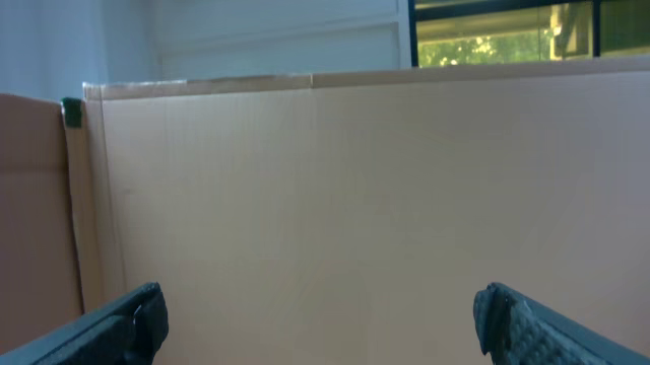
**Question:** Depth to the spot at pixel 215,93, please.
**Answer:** 29.8 in

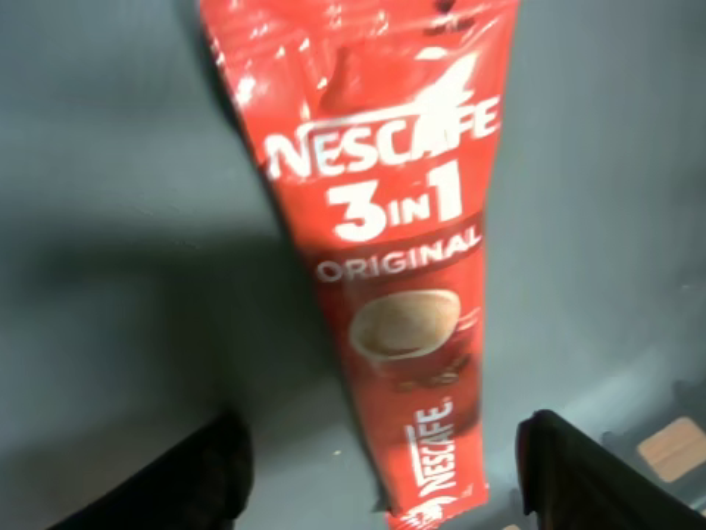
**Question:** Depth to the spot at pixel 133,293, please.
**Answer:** 2.8 in

